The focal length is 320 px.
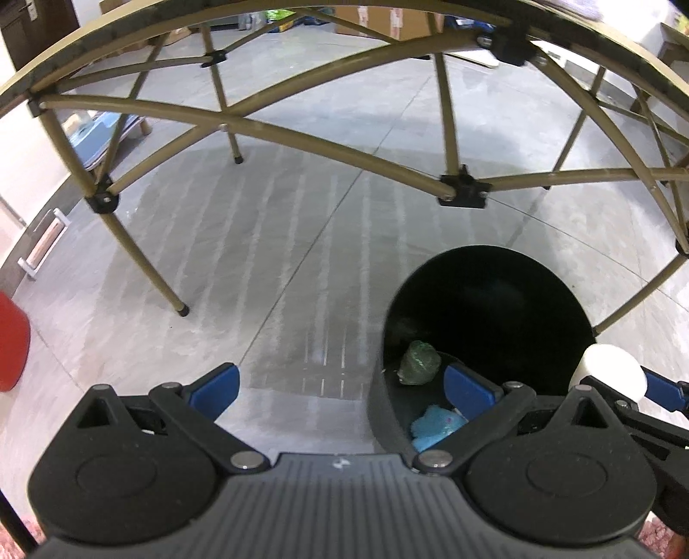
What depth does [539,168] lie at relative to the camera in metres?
0.76

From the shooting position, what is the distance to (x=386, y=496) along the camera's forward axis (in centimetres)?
4.9

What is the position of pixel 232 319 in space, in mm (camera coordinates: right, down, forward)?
(-198, 57, 550)

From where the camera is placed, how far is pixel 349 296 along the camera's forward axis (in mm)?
571

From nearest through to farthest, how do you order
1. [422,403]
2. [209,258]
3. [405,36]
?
[422,403] → [209,258] → [405,36]

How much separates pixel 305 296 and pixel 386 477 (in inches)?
20.58

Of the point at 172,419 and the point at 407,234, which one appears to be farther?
the point at 407,234

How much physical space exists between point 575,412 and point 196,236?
0.70 metres

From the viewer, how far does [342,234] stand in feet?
2.09

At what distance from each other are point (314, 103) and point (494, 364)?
899 millimetres

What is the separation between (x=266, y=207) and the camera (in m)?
0.68

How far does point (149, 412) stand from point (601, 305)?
79.8 centimetres

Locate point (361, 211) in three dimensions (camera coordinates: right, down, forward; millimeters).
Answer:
(38, -159, 666)

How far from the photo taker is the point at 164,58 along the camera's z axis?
133.1 centimetres

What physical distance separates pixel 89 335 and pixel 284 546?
0.73m

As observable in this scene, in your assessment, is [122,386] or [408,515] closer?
[408,515]

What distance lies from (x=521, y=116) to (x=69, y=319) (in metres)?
1.50

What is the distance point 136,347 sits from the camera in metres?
0.52

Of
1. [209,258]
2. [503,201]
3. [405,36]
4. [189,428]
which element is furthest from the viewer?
[405,36]

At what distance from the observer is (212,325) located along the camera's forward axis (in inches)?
21.43

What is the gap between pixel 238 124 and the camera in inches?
8.36

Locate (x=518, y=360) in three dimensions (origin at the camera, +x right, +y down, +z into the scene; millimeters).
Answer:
(225, 93, 362)

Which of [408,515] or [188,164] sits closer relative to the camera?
[408,515]
